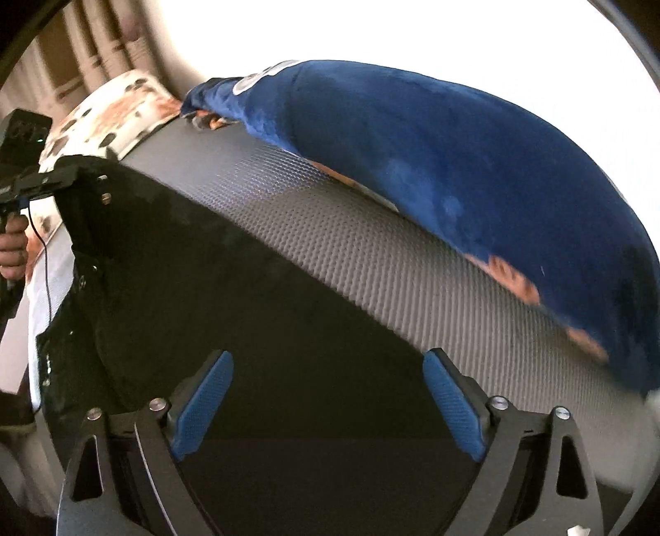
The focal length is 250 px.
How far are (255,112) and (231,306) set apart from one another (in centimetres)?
19.8

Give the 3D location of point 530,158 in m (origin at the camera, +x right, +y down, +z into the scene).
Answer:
(0.133, -0.078, 0.114)

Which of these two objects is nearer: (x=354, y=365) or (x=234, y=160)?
(x=354, y=365)

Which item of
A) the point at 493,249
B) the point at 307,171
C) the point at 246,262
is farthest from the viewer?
the point at 307,171

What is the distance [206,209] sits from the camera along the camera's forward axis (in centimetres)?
25.0

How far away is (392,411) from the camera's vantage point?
0.479ft

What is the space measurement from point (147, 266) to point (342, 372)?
8.54 inches

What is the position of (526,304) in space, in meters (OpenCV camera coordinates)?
(0.168, 0.023, 0.166)

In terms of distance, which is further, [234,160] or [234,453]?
[234,160]

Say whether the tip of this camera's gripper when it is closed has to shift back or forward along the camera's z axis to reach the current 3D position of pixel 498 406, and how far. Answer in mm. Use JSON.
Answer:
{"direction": "back", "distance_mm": 65}

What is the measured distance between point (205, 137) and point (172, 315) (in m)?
0.311

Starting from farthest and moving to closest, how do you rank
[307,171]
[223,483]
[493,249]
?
[307,171] > [493,249] > [223,483]

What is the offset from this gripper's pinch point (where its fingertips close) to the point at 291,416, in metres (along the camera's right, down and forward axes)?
(-0.025, 0.055, 0.020)

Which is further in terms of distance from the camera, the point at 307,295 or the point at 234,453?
the point at 307,295

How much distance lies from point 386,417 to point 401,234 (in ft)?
0.477

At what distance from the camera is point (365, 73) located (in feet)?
0.507

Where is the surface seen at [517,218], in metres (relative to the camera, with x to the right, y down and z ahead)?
(0.130, -0.041, 0.136)

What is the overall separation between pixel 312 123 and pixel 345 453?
254 millimetres

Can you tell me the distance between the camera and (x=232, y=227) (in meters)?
0.232

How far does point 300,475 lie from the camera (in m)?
0.126

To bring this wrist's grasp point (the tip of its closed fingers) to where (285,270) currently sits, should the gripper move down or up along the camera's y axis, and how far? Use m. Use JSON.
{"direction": "up", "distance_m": 0.042}

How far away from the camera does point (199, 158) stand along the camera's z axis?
31.0cm

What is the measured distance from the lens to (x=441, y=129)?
140 millimetres

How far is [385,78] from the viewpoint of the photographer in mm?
148

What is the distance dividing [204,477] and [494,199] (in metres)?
0.280

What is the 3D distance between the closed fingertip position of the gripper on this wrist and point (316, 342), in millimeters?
47

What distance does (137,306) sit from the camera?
0.194 m
